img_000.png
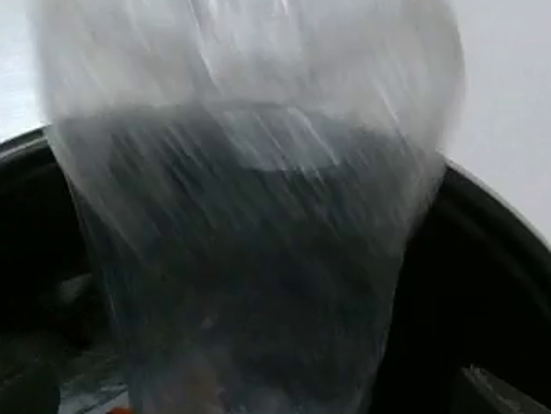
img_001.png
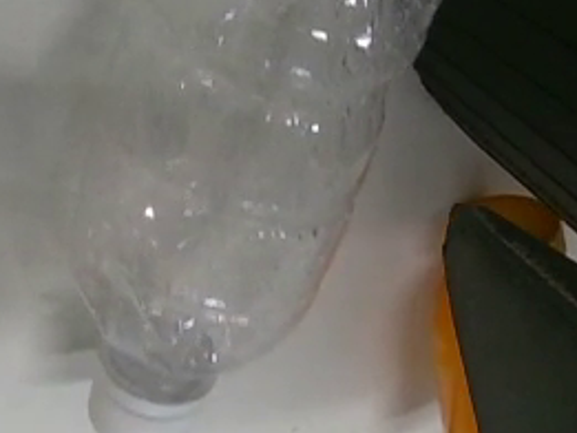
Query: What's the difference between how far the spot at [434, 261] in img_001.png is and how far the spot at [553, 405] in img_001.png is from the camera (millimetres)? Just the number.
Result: 235
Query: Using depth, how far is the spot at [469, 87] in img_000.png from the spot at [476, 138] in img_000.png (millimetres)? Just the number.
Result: 36
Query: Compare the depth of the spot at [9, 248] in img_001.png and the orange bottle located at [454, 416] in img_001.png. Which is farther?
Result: orange bottle located at [454, 416] in img_001.png
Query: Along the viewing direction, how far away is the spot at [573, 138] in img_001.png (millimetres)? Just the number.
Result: 206
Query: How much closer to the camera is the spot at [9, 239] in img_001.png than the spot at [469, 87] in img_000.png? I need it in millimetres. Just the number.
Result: 288
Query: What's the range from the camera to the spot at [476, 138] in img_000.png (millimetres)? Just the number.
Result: 508
